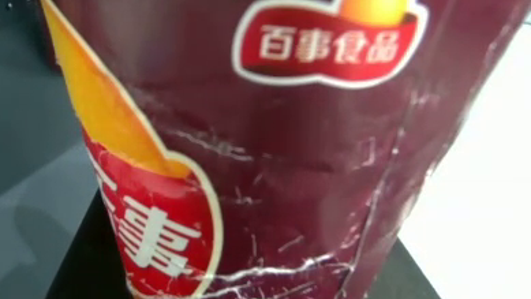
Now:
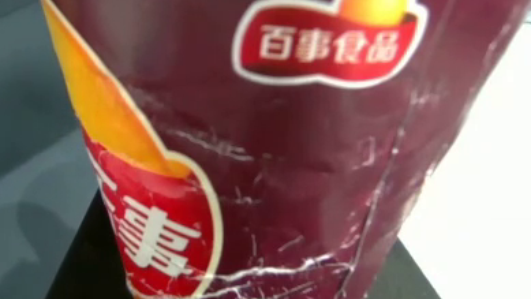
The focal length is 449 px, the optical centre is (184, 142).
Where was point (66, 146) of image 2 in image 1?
[60, 161]
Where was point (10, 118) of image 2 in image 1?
[2, 133]
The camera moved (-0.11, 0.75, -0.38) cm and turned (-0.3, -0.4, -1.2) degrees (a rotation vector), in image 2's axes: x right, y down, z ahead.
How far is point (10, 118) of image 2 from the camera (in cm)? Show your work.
In image 1: (2, 133)
Lens distortion: small
Without the rotation = (2, 133) rotated by (0.3, 0.4, 1.2) degrees = (6, 127)
Parallax in y = 127 - 118 = 9 px, too small to triangulate
Estimated depth ≈ 33.7 cm
